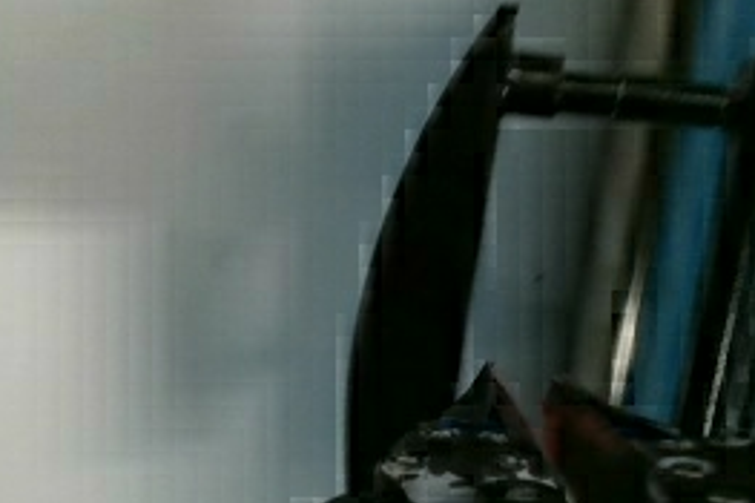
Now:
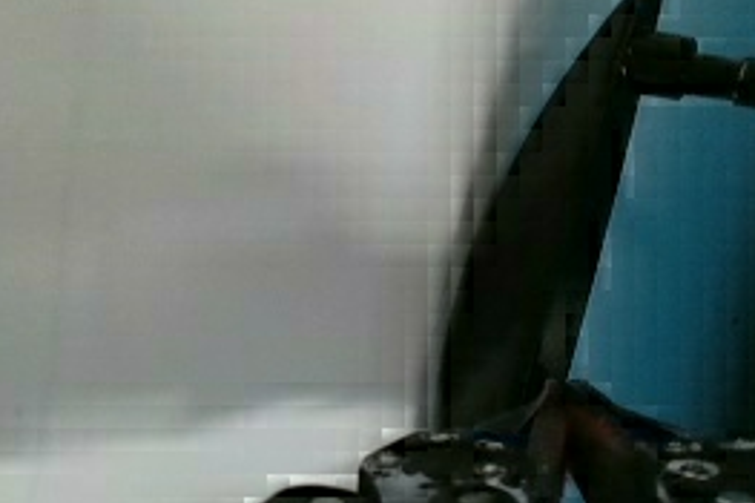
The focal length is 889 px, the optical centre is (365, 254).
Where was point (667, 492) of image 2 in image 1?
on the gripper
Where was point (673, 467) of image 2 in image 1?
on the gripper
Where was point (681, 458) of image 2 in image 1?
on the gripper
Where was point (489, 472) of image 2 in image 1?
on the gripper
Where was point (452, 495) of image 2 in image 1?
on the gripper
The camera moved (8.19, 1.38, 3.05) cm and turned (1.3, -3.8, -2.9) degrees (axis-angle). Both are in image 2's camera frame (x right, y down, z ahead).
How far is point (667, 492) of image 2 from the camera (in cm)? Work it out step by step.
Match in image 1: it moves with the camera, so can't triangulate
Depth: about 12.3 cm
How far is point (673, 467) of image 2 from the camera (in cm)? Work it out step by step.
Match in image 1: it moves with the camera, so can't triangulate
Depth: about 12.9 cm
